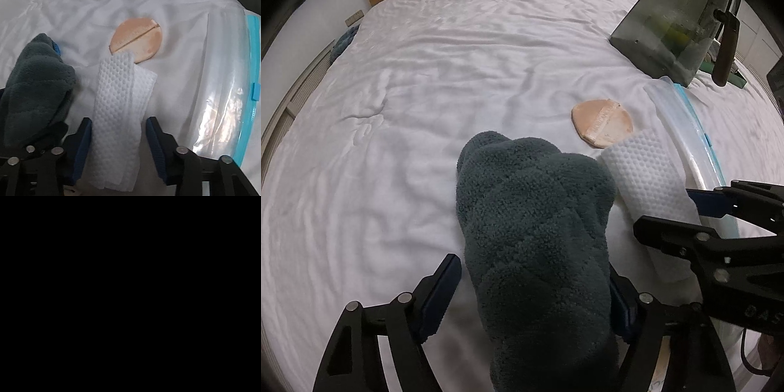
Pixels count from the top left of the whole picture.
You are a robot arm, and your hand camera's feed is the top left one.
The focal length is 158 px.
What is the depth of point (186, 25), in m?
0.139
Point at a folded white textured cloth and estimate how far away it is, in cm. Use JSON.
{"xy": [119, 123], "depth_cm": 11.3}
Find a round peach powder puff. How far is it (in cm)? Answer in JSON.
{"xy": [138, 40], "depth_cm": 14.5}
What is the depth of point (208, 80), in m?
0.111
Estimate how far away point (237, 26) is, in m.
0.114
